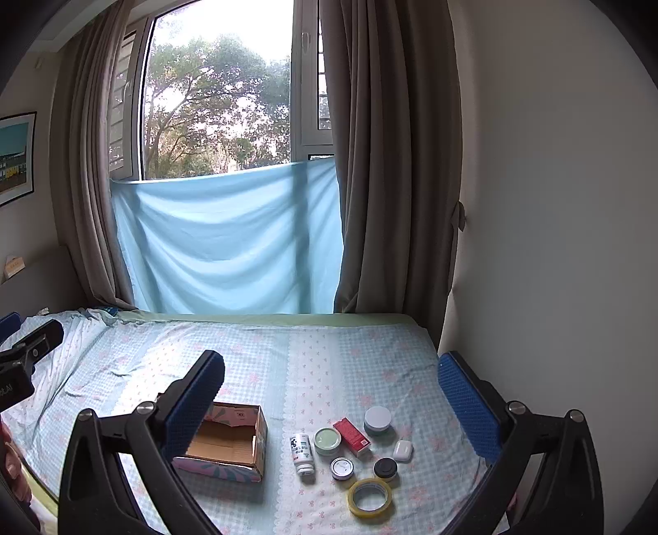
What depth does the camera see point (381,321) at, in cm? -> 100.5 centimeters
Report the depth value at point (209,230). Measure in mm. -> 1111 millimeters
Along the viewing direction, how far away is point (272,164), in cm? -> 103.9 centimeters
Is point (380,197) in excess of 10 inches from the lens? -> Yes
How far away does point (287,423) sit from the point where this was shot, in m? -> 0.601 meters
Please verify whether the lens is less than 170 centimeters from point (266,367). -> Yes
